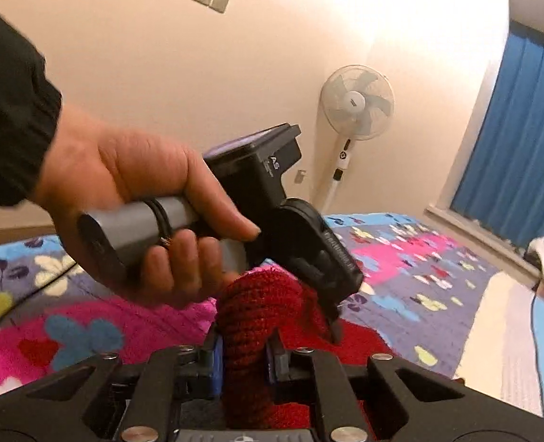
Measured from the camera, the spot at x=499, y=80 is 2215 millimeters away.
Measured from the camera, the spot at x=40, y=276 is 298 millimeters away.
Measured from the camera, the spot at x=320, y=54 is 1858 millimeters away.
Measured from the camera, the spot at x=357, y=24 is 1952 millimeters away.
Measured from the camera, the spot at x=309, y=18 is 1650 millimeters away.
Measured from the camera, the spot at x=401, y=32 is 2045 millimeters away.
